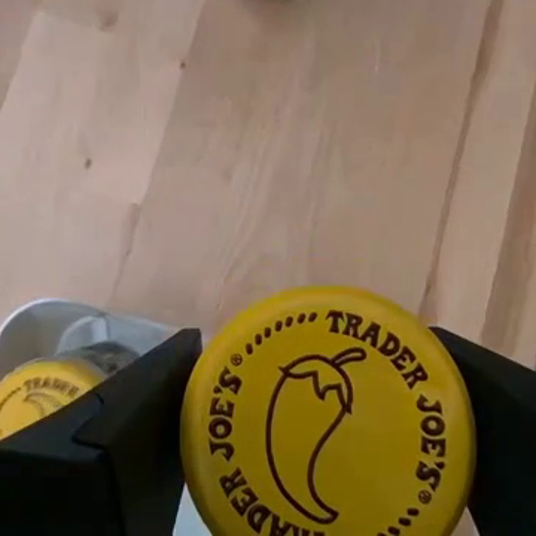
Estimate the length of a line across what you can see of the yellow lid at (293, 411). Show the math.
Physical size ~ 4.6 cm
Opposite edges: (182, 411), (471, 411)
Size in the image = 471 - 182 = 289 px
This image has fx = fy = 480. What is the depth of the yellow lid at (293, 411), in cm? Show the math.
Distance = focal length * physical size / size in the image = 480 * 4.6 / 289 = 7.6 cm
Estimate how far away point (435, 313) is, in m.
0.316
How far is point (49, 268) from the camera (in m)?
0.279
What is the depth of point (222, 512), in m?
0.073
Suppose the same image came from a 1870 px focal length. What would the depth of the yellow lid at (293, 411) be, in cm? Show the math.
Distance = focal length * physical size / size in the image = 1870 * 4.6 / 289 = 29.8 cm
